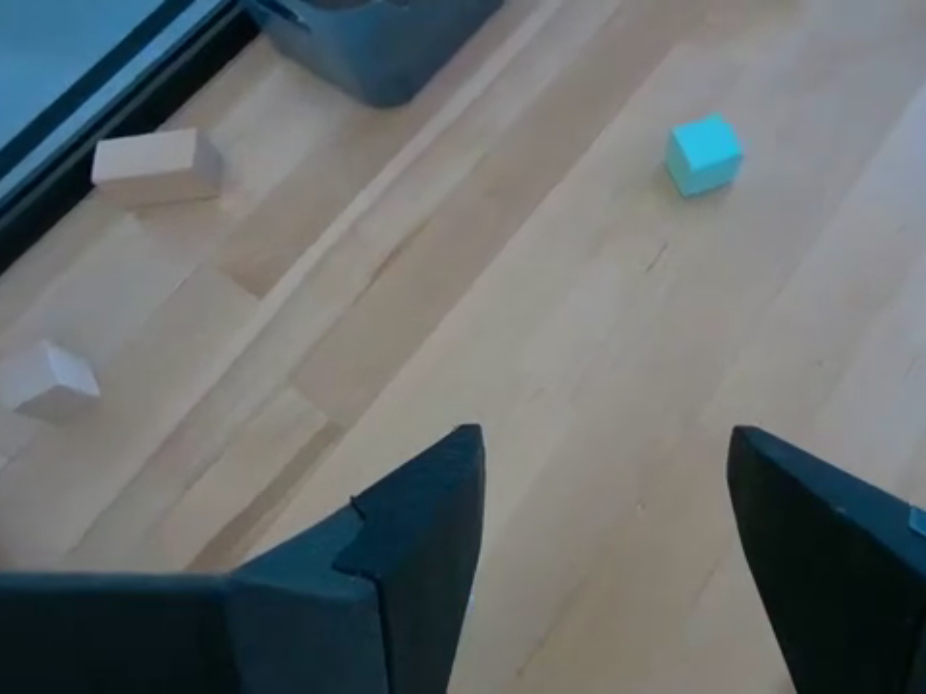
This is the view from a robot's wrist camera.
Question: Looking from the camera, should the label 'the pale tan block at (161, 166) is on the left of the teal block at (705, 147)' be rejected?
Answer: No

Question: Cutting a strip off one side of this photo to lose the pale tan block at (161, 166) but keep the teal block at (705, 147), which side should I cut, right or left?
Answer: Left

